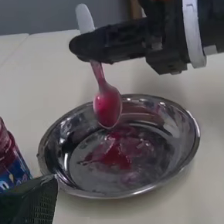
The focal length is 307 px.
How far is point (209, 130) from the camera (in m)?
0.29
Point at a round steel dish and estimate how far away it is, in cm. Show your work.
Location: (189, 136)
Edge pixels: (39, 166), (198, 128)
Apparent span = √((198 - 39)² + (166 - 128)²) = 163 px
Real span ≈ 13.5 cm
Distance = focal length × real span / apparent span = 307 × 13.5 / 163 = 25.4 cm
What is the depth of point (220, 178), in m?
0.25
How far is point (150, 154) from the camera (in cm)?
27.1
